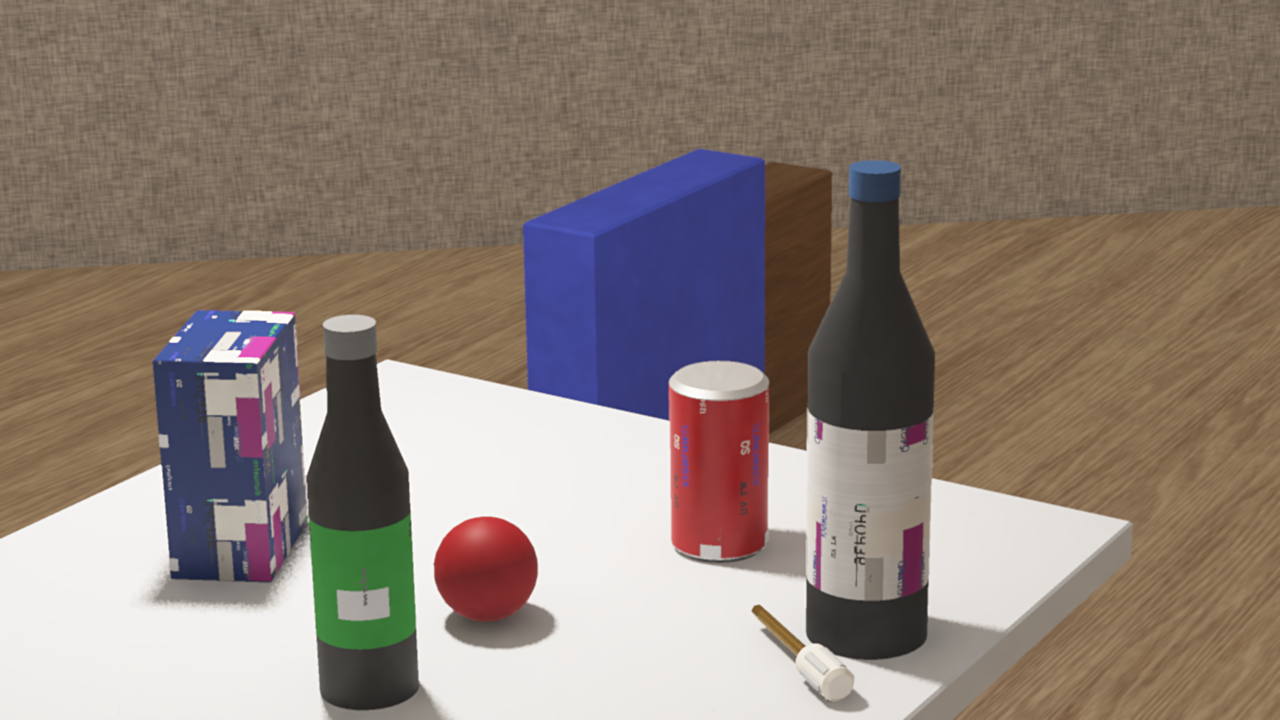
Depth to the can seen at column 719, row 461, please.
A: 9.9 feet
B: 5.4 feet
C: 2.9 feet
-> B
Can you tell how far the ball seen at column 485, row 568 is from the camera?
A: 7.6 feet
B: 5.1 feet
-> B
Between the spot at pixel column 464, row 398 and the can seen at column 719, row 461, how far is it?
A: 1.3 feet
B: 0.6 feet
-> A
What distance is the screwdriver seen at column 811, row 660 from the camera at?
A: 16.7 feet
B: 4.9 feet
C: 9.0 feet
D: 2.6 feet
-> B
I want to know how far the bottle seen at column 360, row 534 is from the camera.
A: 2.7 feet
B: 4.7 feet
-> B
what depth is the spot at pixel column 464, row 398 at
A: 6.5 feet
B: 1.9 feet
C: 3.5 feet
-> A
